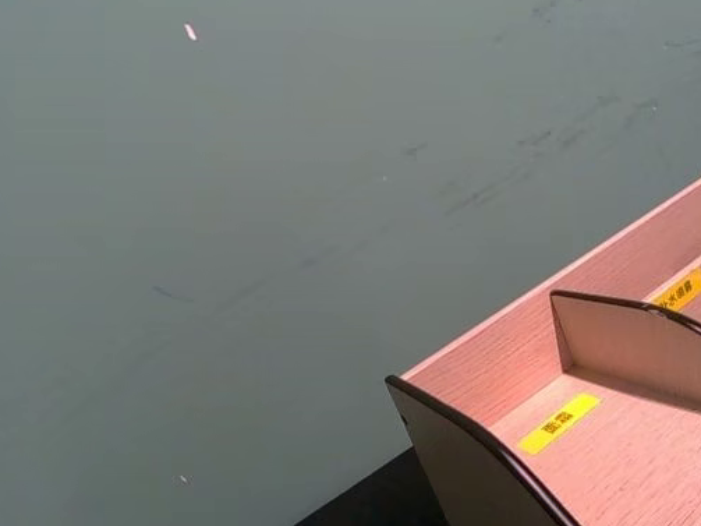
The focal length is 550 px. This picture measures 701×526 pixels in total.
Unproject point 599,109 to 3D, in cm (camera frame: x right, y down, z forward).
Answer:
(22.0, -13.5, 46.8)

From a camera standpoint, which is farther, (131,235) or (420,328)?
(420,328)

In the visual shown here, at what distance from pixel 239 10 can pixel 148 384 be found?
261 mm

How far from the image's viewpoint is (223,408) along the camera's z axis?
0.408 meters

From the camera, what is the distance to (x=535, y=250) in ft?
1.546

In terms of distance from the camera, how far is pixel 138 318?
37.7 cm

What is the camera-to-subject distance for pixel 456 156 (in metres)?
0.431

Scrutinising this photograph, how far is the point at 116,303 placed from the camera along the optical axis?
37.1cm

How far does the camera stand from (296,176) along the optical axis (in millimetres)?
394

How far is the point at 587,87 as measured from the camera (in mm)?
460

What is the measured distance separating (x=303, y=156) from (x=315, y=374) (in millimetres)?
165

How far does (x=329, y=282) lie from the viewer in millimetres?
416

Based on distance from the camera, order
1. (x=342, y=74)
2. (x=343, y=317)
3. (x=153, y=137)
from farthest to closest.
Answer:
1. (x=343, y=317)
2. (x=342, y=74)
3. (x=153, y=137)

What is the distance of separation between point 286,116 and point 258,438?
0.783 ft

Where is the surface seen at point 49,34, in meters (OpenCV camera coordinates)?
(-0.180, -0.137, 0.330)

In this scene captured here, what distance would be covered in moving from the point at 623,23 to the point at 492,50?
0.452 ft

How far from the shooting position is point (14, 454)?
1.207ft

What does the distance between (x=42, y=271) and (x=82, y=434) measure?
0.114 m

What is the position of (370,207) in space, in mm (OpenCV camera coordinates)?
(15, -42, 416)

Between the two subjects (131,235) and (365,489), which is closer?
(131,235)

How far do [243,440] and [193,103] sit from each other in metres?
0.244

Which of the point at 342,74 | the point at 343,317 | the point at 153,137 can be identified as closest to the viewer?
the point at 153,137

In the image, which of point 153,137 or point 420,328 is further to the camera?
point 420,328
